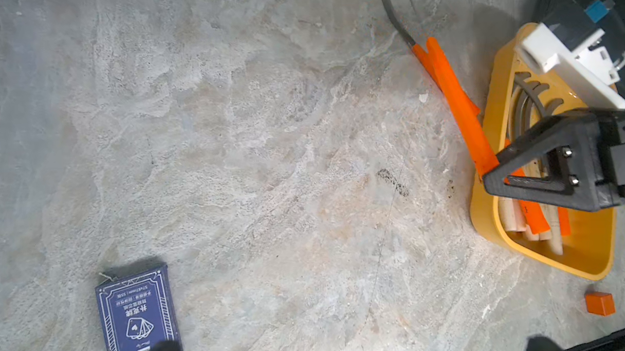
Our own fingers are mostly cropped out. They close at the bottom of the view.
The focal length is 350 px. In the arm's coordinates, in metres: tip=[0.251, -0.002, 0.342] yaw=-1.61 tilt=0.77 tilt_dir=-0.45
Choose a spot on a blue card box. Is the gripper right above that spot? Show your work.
Blue card box: pixel (139, 320)
Spot straight below the gripper: (246, 264)
Offset right in the image: about -0.100 m
Offset up in the image: about -0.046 m
Image right, in the arm's axes = (cos(yaw), sin(yaw)) = (cos(-1.61), sin(-1.61)) = (-0.039, -0.999)
Image up, in the arm's axes = (-sin(yaw), cos(yaw)) = (0.999, -0.039)
Move = offset right * image right + offset up * image up = -0.100 * (-0.039, -0.999) + (-0.046) * (0.999, -0.039) = (-0.042, 0.102) m
Target = tip + move = (0.251, -0.002) + (-0.042, 0.102) = (0.209, 0.100) m
Distance to move = sqrt((-0.042)^2 + 0.102^2) = 0.110 m
Lined up (within 0.02 m)? 0.110 >= 0.02, so no
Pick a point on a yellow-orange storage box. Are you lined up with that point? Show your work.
Yellow-orange storage box: pixel (489, 214)
Spot straight below the gripper: (246, 264)
Offset right in the image: about 0.314 m
Offset up in the image: about 0.057 m
Image right, in the arm's axes = (cos(yaw), sin(yaw)) = (cos(-1.61), sin(-1.61)) = (-0.039, -0.999)
Image up, in the arm's axes = (-sin(yaw), cos(yaw)) = (0.999, -0.039)
Move = offset right * image right + offset up * image up = 0.314 * (-0.039, -0.999) + 0.057 * (0.999, -0.039) = (0.045, -0.316) m
Target = tip + move = (0.251, -0.002) + (0.045, -0.316) = (0.296, -0.318) m
Distance to move = sqrt(0.045^2 + (-0.316)^2) = 0.319 m
Lined up (within 0.02 m)? 0.319 >= 0.02, so no
